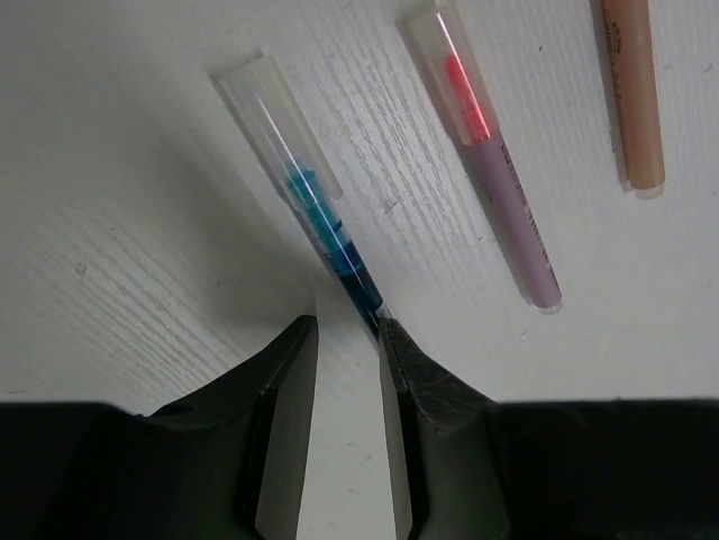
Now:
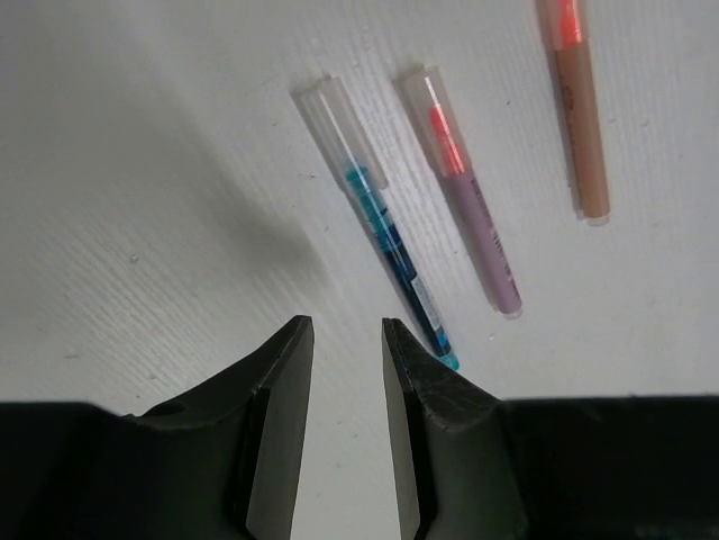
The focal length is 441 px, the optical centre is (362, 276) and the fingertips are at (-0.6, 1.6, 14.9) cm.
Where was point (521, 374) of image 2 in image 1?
[559, 375]
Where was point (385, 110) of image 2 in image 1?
[387, 64]
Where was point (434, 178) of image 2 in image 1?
[451, 147]
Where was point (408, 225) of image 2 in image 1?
[421, 208]
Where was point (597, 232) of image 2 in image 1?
[646, 206]
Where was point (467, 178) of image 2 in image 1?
[495, 144]
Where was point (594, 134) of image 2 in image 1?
[647, 83]
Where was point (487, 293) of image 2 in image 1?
[519, 284]
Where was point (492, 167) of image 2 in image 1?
[523, 130]
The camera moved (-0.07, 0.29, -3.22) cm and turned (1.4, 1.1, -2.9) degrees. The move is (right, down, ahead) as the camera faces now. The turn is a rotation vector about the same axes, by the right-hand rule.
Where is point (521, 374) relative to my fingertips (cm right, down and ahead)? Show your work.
In image 1: (559, 375)
Lens distortion: small
Corrected for the turn = (559, 375) rotated by (-1.4, -1.1, 2.9) degrees = (545, 395)
Parallax in x = 545 − 521 = 24 px
Pixels from centre = 545 − 362 = 183 px
Depth = (focal length × move right − pixels from centre × move ahead) ÷ parallax = (441 × (-0.07) − 183 × (-3.22)) ÷ 24 = (-30.87 − (-589.26)) ÷ 24 = 558.39 ÷ 24 = 23.3 cm
Right of the camera = (x − centre x) × depth ÷ focal length = (521 − 362) × 23.3 ÷ 441 = 8.4 cm
Down from the camera = (y − centre y) × depth ÷ focal length = (374 − 276) × 23.3 ÷ 441 = 5.2 cm
From the fingertips = (right, down, depth) − fingertips = (8.4, 5.2, 23.3) − (-0.6, 1.6, 14.9) = (9.0, 3.6, 8.4) cm
Between the fingers? no
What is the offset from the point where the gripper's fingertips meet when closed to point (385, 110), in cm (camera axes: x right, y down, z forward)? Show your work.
In image 1: (387, 64)
Lens distortion: small
Corrected for the turn = (387, 64) rotated by (-1.4, -1.1, 2.9) degrees = (389, 79)
Parallax in y = 79 − 110 = -31 px
Pixels from centre = 79 − 276 = -197 px
Depth = (focal length × move down − pixels from centre × move ahead) ÷ parallax = (441 × 0.29 − (-197) × (-3.22)) ÷ (-31) = (127.89 − 634.34) ÷ (-31) = -506.45 ÷ (-31) = 16.3 cm
Right of the camera = (x − centre x) × depth ÷ focal length = (385 − 362) × 16.3 ÷ 441 = 0.9 cm
Down from the camera = (y − centre y) × depth ÷ focal length = (110 − 276) × 16.3 ÷ 441 = -6.1 cm
From the fingertips = (right, down, depth) − fingertips = (0.9, -6.1, 16.3) − (-0.6, 1.6, 14.9) = (1.5, -7.7, 1.4) cm
Between the fingers? no
